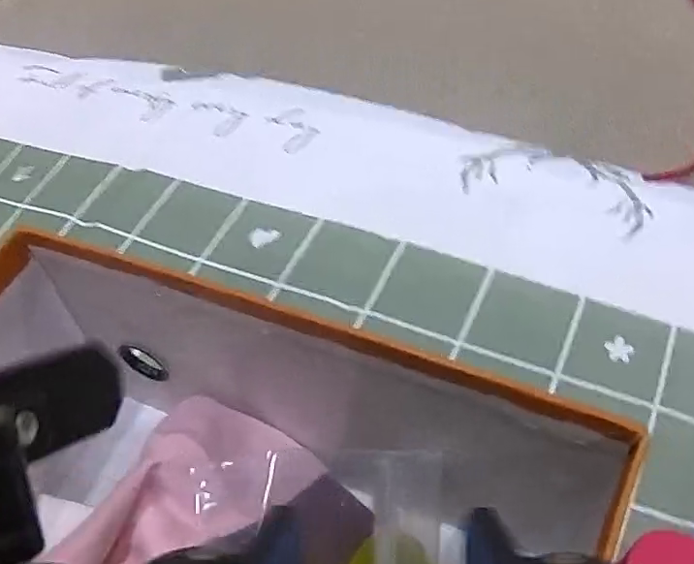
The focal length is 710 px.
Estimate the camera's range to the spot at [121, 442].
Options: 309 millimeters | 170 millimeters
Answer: 309 millimeters
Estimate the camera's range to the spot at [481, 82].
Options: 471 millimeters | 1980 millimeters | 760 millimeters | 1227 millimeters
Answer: 471 millimeters
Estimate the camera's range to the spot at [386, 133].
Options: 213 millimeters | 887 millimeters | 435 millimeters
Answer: 435 millimeters
